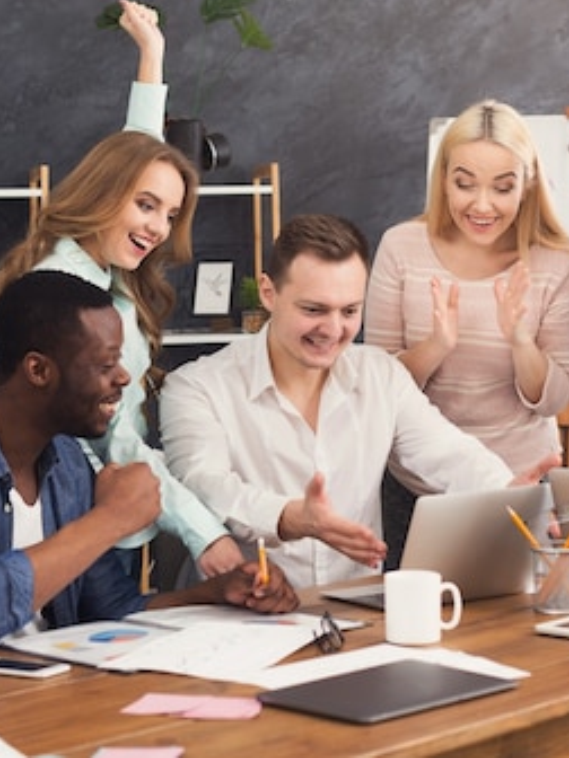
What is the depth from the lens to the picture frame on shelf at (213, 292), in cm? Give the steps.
Opposite edges: (212, 261), (212, 316)
True span across the view ≈ 15.8 cm
Span in pixels = 316 - 261 = 55 px
Focal length ≈ 1670 px
Distance = focal length × true span / span in pixels = 1670 × 15.8 / 55 = 479.7 cm
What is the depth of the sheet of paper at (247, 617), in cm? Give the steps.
Opposite edges: (127, 617), (366, 621)
True span across the view ≈ 34.8 cm
Span in pixels = √((366 - 127)² + (621 - 617)²) = 239 px
Distance = focal length × true span / span in pixels = 1670 × 34.8 / 239 = 243.2 cm
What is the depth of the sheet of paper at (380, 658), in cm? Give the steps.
Opposite edges: (245, 680), (526, 671)
True span across the view ≈ 35.8 cm
Span in pixels = √((526 - 245)² + (680 - 671)²) = 281 px
Distance = focal length × true span / span in pixels = 1670 × 35.8 / 281 = 212.8 cm
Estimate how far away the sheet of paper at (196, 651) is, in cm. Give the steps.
Opposite edges: (102, 667), (315, 627)
True span across the view ≈ 28.5 cm
Span in pixels = √((315 - 102)² + (667 - 627)²) = 217 px
Distance = focal length × true span / span in pixels = 1670 × 28.5 / 217 = 219.3 cm
